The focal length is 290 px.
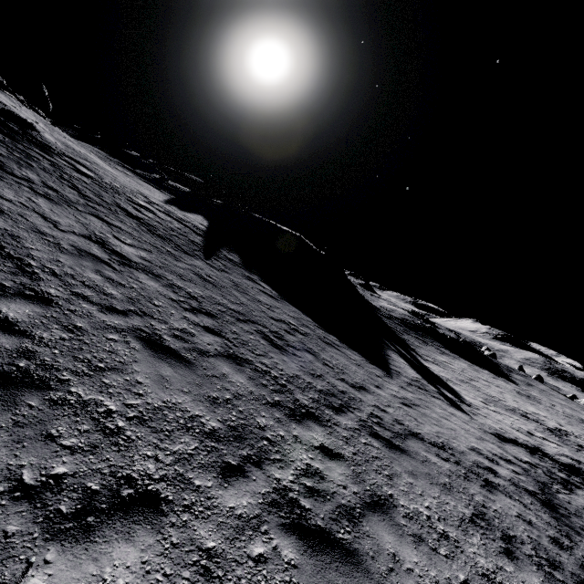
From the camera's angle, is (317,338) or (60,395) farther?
(317,338)

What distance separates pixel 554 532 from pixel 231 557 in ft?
29.6

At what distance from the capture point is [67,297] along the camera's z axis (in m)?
5.70

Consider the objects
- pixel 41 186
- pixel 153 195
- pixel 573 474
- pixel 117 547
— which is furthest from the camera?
pixel 153 195

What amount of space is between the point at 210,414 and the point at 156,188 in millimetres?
29452

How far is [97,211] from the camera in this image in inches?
461

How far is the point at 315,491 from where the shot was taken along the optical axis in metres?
4.64

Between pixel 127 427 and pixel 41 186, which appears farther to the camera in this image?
pixel 41 186

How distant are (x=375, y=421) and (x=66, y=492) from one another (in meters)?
7.23

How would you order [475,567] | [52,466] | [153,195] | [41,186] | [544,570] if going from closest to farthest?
[52,466] < [475,567] < [544,570] < [41,186] < [153,195]

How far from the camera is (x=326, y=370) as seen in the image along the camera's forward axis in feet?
32.2

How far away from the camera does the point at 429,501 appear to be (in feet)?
19.5

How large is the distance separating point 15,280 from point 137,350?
2.53 meters

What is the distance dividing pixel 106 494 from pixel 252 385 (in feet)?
11.8

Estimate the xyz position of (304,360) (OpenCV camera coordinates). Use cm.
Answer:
(40, 225, 955)

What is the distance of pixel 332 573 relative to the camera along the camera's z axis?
355cm

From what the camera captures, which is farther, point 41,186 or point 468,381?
point 468,381

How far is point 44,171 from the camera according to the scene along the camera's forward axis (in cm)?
1262

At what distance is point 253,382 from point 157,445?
2.87m

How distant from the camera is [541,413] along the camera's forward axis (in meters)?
25.5

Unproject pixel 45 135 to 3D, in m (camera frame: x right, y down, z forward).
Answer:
(-16.22, -10.28, 19.19)

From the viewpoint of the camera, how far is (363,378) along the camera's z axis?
11281 millimetres

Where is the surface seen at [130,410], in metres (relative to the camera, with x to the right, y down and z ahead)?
(-2.31, 1.70, 4.19)
